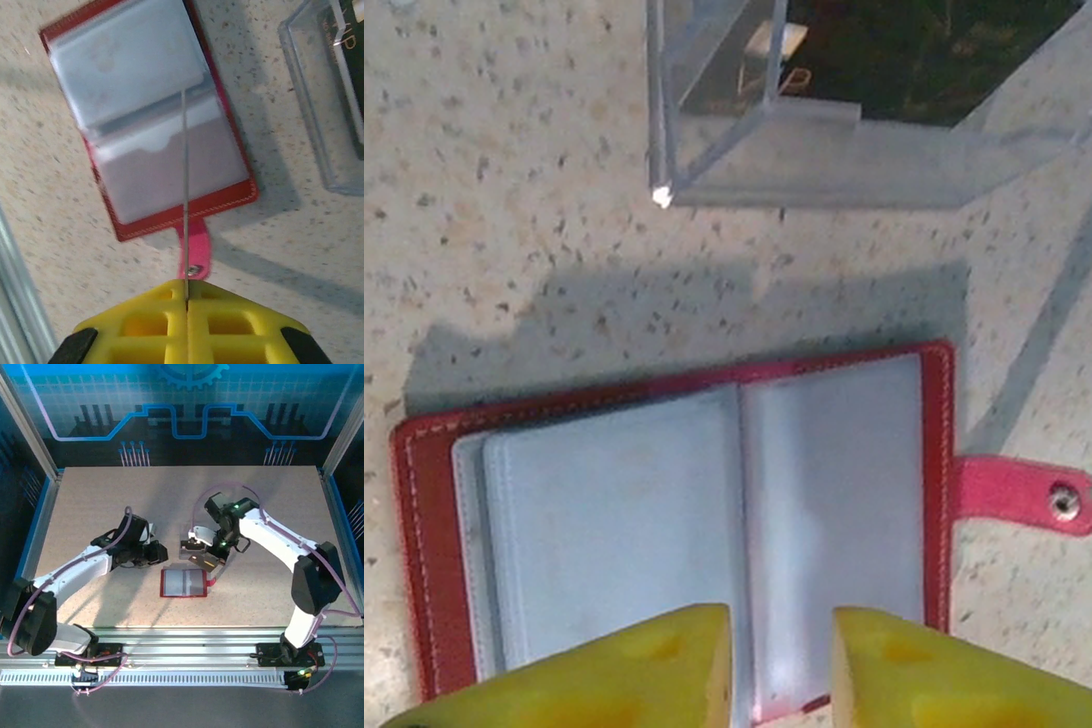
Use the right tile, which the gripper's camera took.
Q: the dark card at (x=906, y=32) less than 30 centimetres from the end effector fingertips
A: yes
